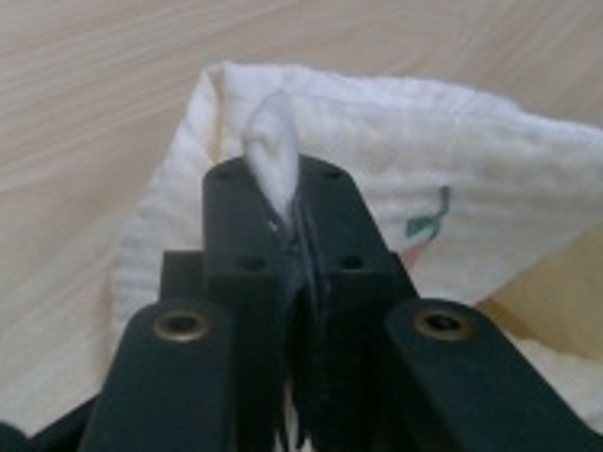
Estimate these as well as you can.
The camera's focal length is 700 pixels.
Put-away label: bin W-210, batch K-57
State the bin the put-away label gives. W-210
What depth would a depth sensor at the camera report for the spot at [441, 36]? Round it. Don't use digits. Thirty-eight centimetres.
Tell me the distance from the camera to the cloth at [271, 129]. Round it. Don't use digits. Eleven centimetres.
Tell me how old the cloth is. The photo can't show how old the cloth is.
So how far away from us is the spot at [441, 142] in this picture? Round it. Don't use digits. Sixteen centimetres.
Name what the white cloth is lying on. a light wood-grain surface
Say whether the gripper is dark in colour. yes, it is dark
